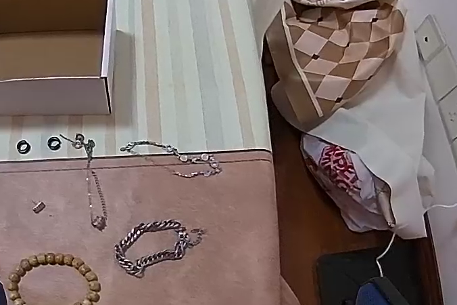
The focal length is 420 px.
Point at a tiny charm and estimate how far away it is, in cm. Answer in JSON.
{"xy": [186, 236], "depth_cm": 38.8}
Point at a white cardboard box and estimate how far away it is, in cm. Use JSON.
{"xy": [24, 53], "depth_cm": 45.2}
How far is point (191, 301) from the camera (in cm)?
36.6
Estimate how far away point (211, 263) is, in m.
0.381
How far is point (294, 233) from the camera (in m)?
0.845
